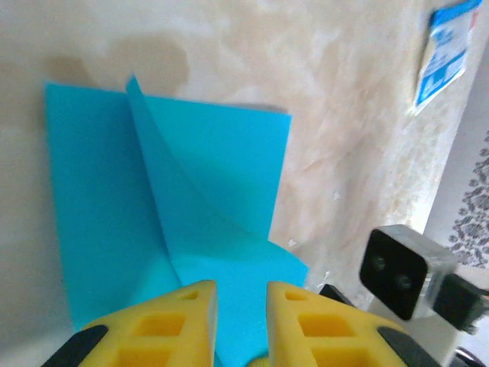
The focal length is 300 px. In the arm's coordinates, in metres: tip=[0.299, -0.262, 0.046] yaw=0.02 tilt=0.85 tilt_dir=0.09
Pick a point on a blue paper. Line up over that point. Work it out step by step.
Blue paper: pixel (215, 242)
Spot straight below the gripper: (185, 259)
Offset right in the image ≈ 0.013 m
Offset up in the image ≈ 0.002 m
Image right, in the arm's axes = (cos(yaw), sin(yaw)) = (cos(0.02), sin(0.02)) = (1.000, 0.020)
Image up, in the arm's axes = (-sin(yaw), cos(yaw)) = (-0.020, 1.000)
Move = offset right × image right + offset up × image up = 0.013 × (1.000, 0.020) + 0.002 × (-0.020, 1.000) = (0.013, 0.002) m
Target = tip + move = (0.299, -0.262) + (0.013, 0.002) = (0.312, -0.260) m
Distance to move = √(0.013² + 0.002²) = 0.013 m
Lined up before the move (within 0.02 m)? 0.013 < 0.02, so yes
